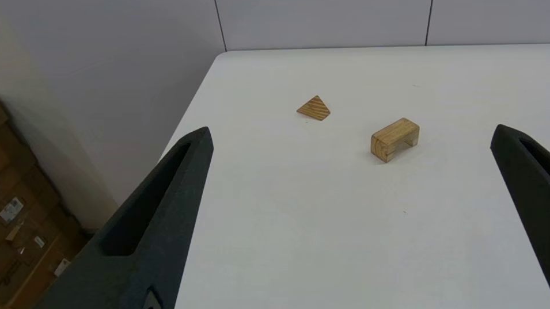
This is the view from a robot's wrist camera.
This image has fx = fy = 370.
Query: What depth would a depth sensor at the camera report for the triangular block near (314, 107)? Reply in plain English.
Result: The depth is 571 millimetres.
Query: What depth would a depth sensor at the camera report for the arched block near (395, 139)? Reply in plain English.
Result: The depth is 466 millimetres.
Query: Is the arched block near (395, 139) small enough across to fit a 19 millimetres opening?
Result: No.
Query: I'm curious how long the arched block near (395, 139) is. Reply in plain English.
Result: Probably 70 millimetres.
